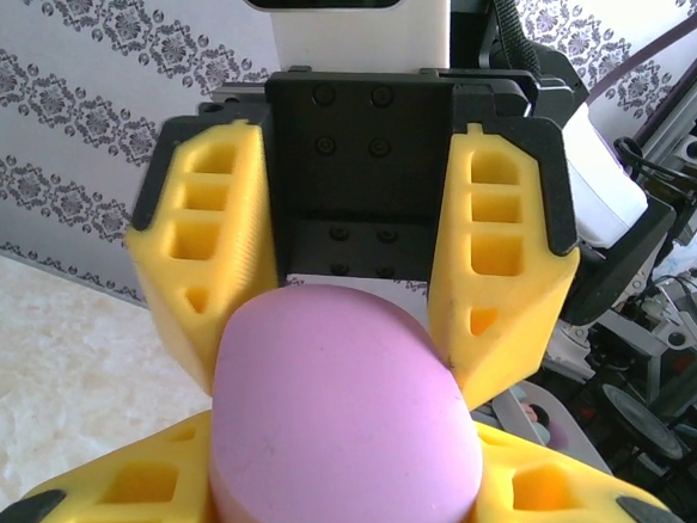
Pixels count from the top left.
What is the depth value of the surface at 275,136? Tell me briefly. It's about 13.9cm away.
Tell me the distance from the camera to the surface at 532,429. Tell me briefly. Roughly 83.3cm.
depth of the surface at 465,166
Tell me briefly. Estimated at 10.8cm.
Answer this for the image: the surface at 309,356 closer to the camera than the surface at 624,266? yep
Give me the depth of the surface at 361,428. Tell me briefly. The surface at 361,428 sits about 6.3cm away.
